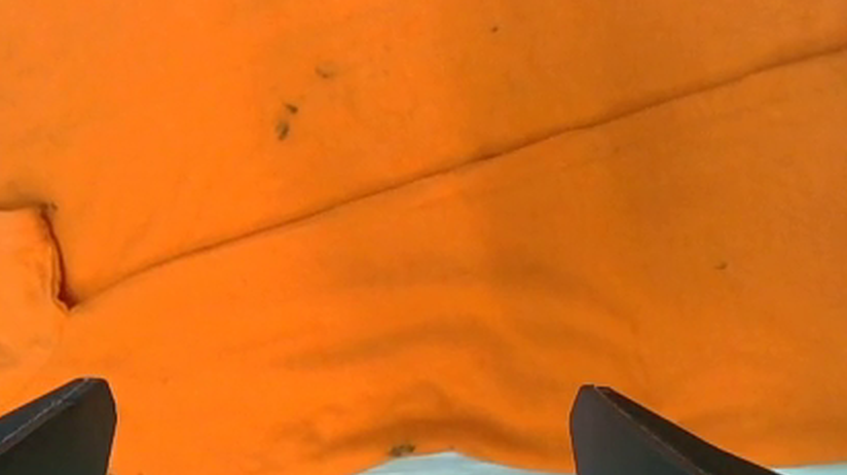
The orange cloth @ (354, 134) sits 19 centimetres from the gripper's fingertips.
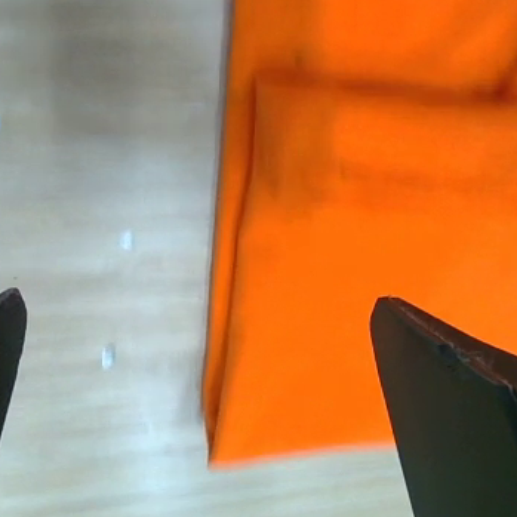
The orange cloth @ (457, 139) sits 11 centimetres from the gripper's fingertips.
